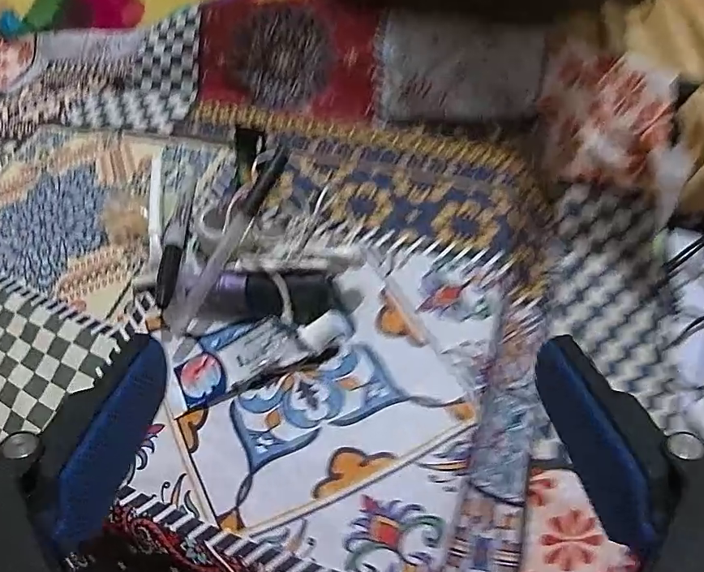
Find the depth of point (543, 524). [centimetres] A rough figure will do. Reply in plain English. It's roughly 26cm from the lens.
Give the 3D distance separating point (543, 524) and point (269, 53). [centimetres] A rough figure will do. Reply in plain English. Best guess: 48cm.
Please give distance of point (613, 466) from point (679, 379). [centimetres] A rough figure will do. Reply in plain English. Just about 33cm.
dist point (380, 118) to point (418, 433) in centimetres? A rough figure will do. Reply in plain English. Straight line: 31cm.
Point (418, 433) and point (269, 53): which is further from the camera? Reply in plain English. Point (269, 53), by depth.
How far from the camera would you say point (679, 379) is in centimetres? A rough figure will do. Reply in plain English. Depth: 33cm.
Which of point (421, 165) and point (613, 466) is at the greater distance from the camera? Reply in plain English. Point (421, 165) is further.
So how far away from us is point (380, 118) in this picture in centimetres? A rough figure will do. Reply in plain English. Roughly 45cm from the viewpoint.
